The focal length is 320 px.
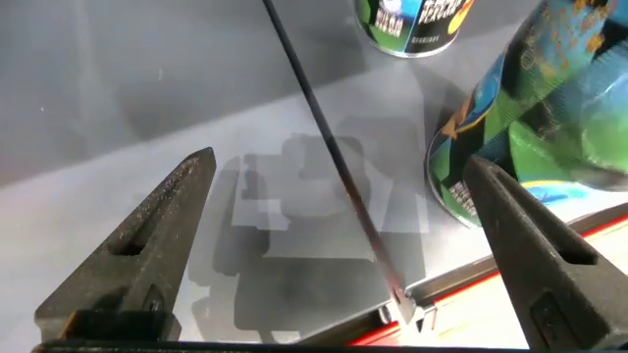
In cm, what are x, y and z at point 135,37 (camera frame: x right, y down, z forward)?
(-11.3, -9.2, 20.3)

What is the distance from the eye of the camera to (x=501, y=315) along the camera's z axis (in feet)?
0.518

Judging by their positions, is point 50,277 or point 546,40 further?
point 50,277

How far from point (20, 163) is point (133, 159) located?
2.38 inches

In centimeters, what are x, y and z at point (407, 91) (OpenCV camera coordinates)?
(5.6, -5.3, 19.0)

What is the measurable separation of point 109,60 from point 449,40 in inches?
8.34

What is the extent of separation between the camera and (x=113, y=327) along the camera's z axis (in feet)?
0.211

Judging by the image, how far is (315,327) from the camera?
0.143 meters

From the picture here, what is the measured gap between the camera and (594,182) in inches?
3.83

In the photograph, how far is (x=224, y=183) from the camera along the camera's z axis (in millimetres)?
167

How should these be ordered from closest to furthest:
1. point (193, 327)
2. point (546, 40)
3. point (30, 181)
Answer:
point (546, 40) < point (193, 327) < point (30, 181)

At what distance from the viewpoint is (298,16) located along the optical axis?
0.211 metres

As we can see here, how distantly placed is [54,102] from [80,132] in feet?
0.095

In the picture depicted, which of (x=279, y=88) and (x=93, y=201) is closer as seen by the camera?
(x=93, y=201)

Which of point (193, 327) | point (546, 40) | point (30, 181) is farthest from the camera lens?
point (30, 181)

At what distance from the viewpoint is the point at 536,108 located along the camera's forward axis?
9.8cm

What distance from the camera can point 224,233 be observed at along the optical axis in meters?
0.158

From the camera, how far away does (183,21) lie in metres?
0.209

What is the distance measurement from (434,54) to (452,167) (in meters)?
0.093

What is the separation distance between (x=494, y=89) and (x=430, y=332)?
0.375ft

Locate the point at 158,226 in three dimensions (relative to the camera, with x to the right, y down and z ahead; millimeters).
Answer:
(-43, 12, 88)

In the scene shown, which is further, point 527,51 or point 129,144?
point 129,144

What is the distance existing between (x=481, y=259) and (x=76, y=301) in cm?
15.8
